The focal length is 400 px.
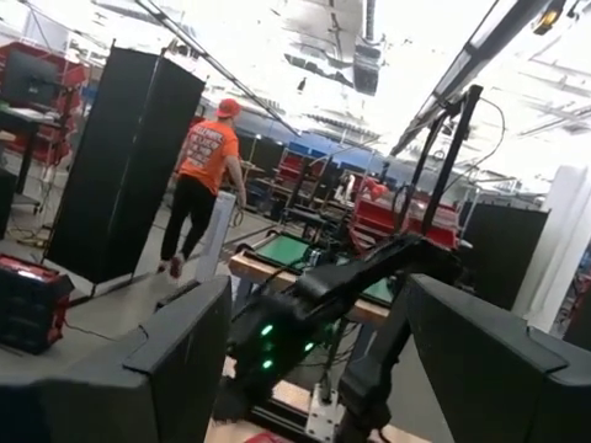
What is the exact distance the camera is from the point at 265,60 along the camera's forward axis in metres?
5.474

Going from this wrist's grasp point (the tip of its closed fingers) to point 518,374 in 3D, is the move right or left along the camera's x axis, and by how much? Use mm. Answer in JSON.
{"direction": "right", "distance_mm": 28}

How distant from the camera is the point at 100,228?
9.800ft

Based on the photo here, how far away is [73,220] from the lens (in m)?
3.051

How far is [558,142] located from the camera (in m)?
4.632

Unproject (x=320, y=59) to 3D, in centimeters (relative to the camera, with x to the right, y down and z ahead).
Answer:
(33.4, -216.8, 535.4)

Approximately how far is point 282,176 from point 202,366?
5.495m

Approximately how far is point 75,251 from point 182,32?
342.6 centimetres

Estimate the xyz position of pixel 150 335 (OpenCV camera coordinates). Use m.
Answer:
(-0.025, 0.020, 0.069)

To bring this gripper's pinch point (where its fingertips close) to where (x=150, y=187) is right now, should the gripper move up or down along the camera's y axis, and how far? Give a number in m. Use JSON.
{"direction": "up", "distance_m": 0.296}

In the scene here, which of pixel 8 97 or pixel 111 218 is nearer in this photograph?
pixel 111 218

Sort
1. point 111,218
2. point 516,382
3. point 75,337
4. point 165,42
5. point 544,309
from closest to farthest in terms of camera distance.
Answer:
point 516,382 → point 75,337 → point 111,218 → point 544,309 → point 165,42

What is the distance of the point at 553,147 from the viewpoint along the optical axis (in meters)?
4.647

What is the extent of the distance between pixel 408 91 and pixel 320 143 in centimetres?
130.4

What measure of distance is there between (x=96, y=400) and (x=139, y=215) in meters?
3.444

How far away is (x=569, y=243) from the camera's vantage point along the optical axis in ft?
14.320

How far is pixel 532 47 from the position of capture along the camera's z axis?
11.924 feet

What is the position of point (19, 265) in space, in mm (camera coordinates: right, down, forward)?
(-1460, 231, 2057)

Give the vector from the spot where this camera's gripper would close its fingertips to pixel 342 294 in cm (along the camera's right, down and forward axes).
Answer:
(5.8, 8.3, 44.9)

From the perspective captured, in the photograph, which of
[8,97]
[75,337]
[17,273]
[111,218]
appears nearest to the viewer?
[17,273]

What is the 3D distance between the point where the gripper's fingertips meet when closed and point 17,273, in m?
2.352

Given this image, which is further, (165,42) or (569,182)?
(165,42)

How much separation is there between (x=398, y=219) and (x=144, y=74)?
206.4 cm

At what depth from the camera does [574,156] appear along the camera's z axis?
4431 mm

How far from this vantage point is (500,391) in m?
0.069

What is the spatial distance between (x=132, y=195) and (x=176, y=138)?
0.612m

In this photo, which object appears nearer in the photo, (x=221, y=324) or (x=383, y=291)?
(x=221, y=324)
